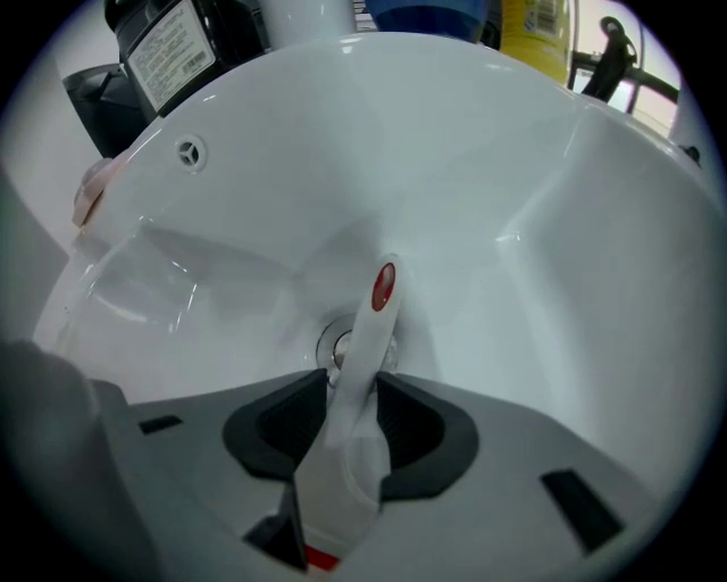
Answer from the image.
The range from the camera to the surface at 276,387 is 3 inches.
From the lens, the surface at 277,388 is about 3 inches away.
The distance from the camera to the surface at 267,396 comes out to 3 inches.
The scene depth at the surface at 280,384 is 3 inches.
The distance from the camera to the surface at 352,392 is 4 inches.
The depth of the surface at 301,384 is 3 inches.
